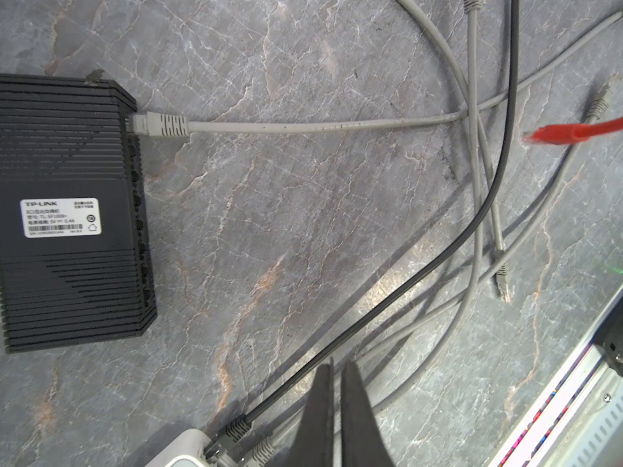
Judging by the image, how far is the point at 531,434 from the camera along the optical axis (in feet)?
0.900

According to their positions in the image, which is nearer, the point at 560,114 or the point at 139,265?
the point at 139,265

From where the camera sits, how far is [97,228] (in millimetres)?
162

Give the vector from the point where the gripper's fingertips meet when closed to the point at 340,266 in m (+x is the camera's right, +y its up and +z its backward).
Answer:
(0.018, 0.024, -0.121)

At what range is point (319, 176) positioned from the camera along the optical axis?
8.09 inches

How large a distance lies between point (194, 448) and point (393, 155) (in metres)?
0.253

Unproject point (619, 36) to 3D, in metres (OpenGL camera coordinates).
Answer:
(0.314, 0.188, -0.240)

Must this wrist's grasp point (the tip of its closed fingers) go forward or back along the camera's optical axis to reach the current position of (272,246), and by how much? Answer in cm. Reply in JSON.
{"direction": "forward", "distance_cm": 11.0}

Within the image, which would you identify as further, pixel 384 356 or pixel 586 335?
pixel 586 335

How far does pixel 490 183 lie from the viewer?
0.218 meters

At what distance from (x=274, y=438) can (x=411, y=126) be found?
0.857 ft

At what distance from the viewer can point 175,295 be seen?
19.8 centimetres

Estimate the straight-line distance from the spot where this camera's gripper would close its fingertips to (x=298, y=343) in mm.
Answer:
128

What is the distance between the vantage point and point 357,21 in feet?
0.648

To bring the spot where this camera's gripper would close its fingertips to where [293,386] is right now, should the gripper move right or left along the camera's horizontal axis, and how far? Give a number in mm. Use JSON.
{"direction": "left", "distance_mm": 20}

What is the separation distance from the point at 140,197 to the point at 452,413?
32.1cm

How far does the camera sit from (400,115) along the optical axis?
21.1 cm

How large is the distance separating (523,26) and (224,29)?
0.848 ft

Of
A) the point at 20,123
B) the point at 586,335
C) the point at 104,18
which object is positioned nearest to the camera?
the point at 20,123

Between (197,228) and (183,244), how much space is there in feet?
0.047

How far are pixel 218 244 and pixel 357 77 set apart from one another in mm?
160

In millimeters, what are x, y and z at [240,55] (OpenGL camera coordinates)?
(-49, 117, -187)

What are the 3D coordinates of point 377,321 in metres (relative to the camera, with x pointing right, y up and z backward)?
(0.058, -0.072, -0.227)

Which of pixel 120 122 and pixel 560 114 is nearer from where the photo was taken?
pixel 120 122

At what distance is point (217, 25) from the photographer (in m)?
0.183

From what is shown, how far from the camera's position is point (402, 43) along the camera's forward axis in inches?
8.06

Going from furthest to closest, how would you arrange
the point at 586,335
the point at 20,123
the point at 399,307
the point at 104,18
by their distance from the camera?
1. the point at 586,335
2. the point at 399,307
3. the point at 104,18
4. the point at 20,123
